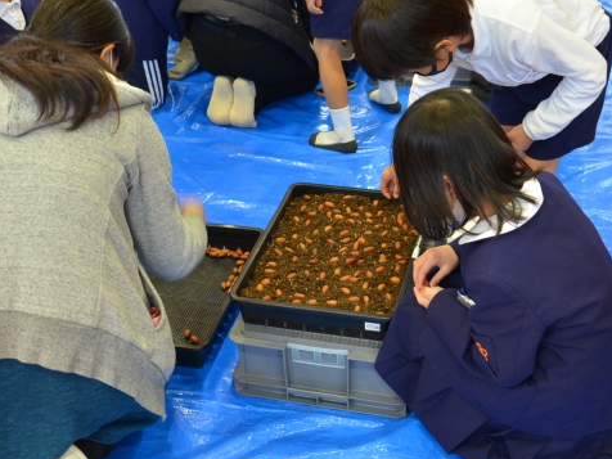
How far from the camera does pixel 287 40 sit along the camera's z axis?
3420 millimetres

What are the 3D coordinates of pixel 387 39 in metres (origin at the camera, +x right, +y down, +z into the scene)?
(0.19, -0.44, 2.02)

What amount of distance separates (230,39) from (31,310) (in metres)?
1.96

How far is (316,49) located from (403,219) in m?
1.14

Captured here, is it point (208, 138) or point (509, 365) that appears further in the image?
point (208, 138)

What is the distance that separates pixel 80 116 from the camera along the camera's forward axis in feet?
5.60

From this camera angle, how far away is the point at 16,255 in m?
1.70

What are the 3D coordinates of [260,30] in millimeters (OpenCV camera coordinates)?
(-174, -764, 3364)

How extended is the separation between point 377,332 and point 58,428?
75 centimetres

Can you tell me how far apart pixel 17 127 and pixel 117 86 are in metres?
0.22

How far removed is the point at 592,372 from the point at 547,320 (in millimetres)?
167

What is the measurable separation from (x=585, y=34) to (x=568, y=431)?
1.10 meters

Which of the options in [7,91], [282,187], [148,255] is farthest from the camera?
[282,187]

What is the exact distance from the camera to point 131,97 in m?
1.84

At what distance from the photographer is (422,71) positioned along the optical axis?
2.16 meters

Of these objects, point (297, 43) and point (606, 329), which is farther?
point (297, 43)

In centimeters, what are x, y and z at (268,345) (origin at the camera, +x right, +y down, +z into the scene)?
(-9, 28, 216)

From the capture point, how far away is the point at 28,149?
1707 mm

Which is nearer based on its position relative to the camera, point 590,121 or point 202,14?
point 590,121

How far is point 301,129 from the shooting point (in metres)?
3.56

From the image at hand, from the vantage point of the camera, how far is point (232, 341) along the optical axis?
2325 mm

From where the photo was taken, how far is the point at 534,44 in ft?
7.21

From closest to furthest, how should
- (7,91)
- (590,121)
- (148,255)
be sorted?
1. (7,91)
2. (148,255)
3. (590,121)
